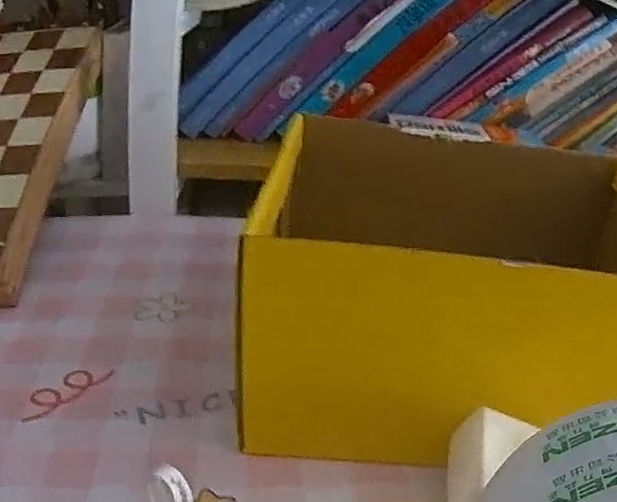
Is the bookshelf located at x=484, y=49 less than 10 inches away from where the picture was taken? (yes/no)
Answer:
No.
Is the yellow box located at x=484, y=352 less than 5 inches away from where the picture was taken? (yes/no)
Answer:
No.
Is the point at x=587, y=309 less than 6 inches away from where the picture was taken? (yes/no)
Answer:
No.
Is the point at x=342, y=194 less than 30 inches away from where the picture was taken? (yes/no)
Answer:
Yes.
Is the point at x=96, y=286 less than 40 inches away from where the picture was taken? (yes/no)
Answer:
Yes.
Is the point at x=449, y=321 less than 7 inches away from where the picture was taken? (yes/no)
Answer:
No.
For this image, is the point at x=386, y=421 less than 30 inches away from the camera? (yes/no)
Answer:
Yes.
